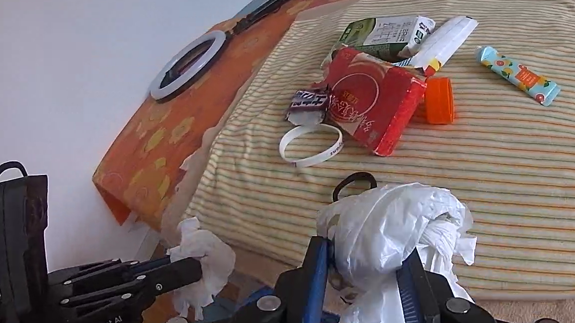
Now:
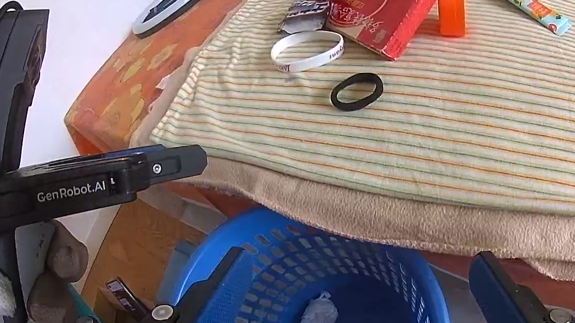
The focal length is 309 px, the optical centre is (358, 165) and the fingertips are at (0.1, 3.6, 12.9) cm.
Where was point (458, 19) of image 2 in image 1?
[444, 109]
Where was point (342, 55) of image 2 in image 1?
[341, 151]
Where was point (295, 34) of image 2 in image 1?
[299, 126]
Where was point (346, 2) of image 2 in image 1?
[342, 96]
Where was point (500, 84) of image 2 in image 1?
[482, 177]
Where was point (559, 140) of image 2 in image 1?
[533, 228]
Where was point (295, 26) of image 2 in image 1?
[299, 116]
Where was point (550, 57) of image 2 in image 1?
[534, 136]
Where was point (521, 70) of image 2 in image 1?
[504, 157]
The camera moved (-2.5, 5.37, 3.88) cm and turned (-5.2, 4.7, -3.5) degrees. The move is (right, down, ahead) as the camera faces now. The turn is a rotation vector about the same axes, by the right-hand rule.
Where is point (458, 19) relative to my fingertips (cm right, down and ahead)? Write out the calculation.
Match in image 1: (444, 109)
Lens distortion: too large to triangulate
Depth by eye ≈ 22.4 cm
Right of the camera ≈ 8.3 cm
Down from the camera ≈ -12.0 cm
Offset = (right, down, depth) − fingertips = (8.3, -12.0, 22.4) − (0.1, 3.6, 12.9) = (8.2, -15.6, 9.5) cm
Between the fingers? no
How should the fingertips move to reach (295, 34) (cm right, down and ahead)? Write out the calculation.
Match in image 1: (299, 126)
Lens distortion: too large to triangulate
Depth by eye ≈ 28.4 cm
Right of the camera ≈ -6.3 cm
Down from the camera ≈ -13.1 cm
Offset = (right, down, depth) − fingertips = (-6.3, -13.1, 28.4) − (0.1, 3.6, 12.9) = (-6.4, -16.7, 15.5) cm
Between the fingers? no
